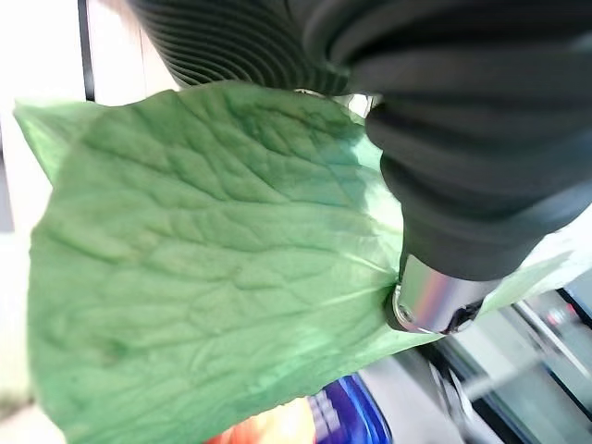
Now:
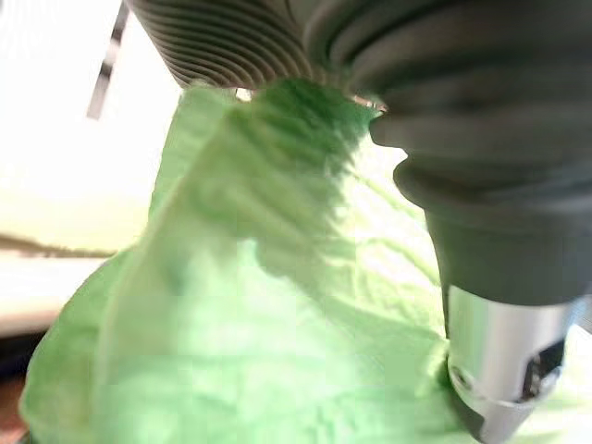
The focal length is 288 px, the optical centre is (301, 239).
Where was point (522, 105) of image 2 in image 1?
on the gripper
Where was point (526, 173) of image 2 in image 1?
on the gripper
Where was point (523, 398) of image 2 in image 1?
on the gripper
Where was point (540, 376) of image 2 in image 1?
on the gripper
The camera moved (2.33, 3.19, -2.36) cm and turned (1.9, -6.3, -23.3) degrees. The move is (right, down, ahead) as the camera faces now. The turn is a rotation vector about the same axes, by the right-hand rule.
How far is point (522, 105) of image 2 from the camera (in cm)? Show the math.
In image 1: it moves with the camera, so can't triangulate
Estimated depth: about 3.9 cm
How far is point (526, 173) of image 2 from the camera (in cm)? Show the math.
In image 1: it moves with the camera, so can't triangulate
Estimated depth: about 4.1 cm
